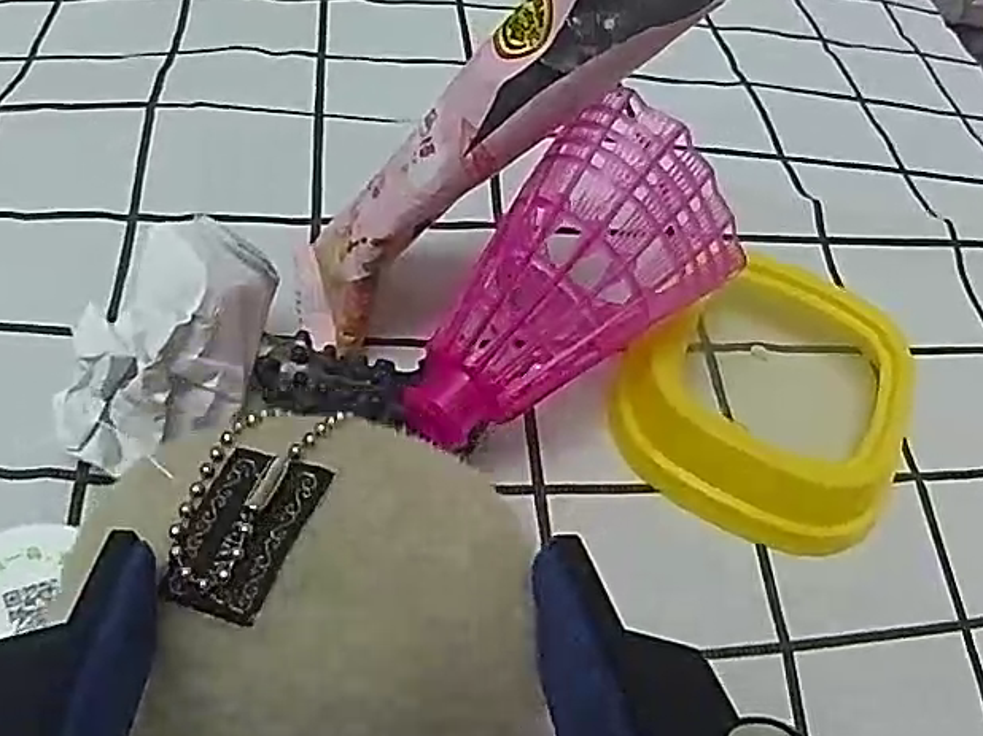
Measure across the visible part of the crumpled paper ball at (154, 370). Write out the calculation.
Actual size ~ 5.5 cm
Edges: (89, 470), (242, 240)
Size in the image = sqrt((242 - 89)**2 + (470 - 240)**2) = 276 px
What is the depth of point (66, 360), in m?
0.213
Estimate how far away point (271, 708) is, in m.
0.116
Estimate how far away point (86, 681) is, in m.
0.089
